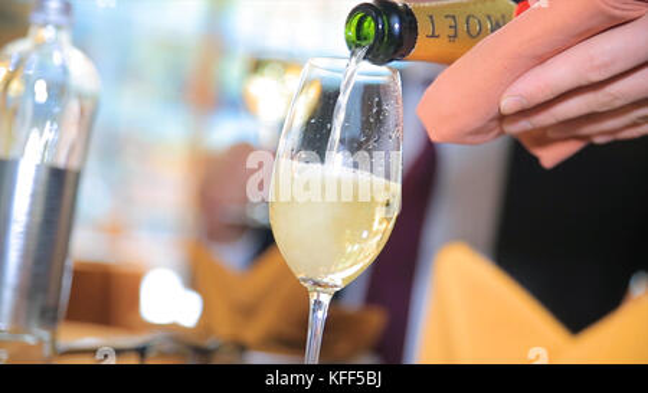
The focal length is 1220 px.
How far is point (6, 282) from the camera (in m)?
0.61
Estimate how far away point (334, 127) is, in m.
0.54
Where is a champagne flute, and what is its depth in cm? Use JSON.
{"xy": [336, 177], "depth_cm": 54.0}
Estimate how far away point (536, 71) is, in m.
0.53
